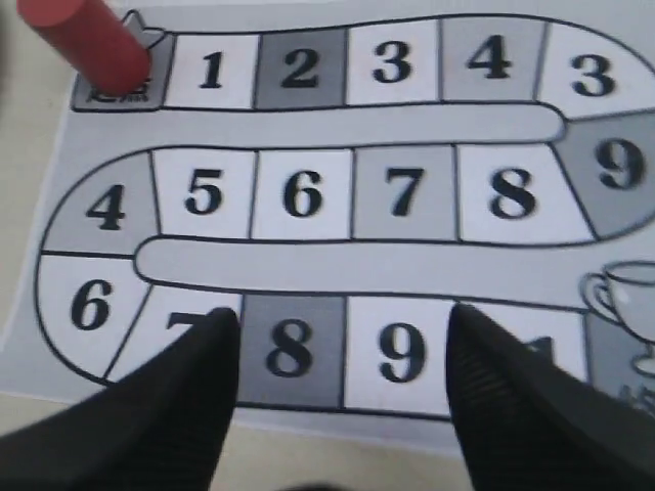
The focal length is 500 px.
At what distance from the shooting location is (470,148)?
0.744 ft

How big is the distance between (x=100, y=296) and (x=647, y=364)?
0.226 meters

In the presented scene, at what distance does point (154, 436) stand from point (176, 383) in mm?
12

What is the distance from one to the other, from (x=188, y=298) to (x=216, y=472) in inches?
2.81

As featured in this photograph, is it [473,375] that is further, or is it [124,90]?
[124,90]

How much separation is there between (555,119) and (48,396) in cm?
25.2

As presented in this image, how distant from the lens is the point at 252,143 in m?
0.245

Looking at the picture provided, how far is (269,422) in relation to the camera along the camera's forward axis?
0.203 metres

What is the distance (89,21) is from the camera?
22.3 cm

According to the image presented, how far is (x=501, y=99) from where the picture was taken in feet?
0.761

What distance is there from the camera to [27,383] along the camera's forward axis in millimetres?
224

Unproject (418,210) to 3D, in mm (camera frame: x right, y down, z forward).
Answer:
(40, -6, 221)

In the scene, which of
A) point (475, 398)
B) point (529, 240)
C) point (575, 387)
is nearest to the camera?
point (575, 387)

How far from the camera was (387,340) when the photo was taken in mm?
206

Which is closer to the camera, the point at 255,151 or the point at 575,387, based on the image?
the point at 575,387

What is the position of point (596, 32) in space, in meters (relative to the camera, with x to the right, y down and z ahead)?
(0.125, -0.089, 0.236)

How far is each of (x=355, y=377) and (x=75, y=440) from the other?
0.151 meters

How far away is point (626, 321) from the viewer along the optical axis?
195 millimetres

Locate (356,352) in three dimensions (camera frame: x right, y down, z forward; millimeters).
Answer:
(12, 52, 206)

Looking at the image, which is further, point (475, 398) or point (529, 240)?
point (529, 240)

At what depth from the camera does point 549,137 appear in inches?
8.77

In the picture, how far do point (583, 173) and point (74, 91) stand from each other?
0.255m

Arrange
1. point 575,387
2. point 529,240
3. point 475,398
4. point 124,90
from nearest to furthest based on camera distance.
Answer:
point 575,387 < point 475,398 < point 529,240 < point 124,90
